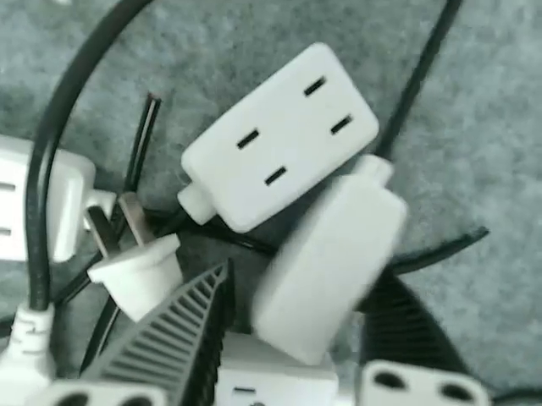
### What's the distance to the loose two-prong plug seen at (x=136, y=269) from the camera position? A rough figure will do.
10 cm.

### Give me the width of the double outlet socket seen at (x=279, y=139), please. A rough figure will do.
3 cm.

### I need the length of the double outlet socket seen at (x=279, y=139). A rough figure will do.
6 cm.

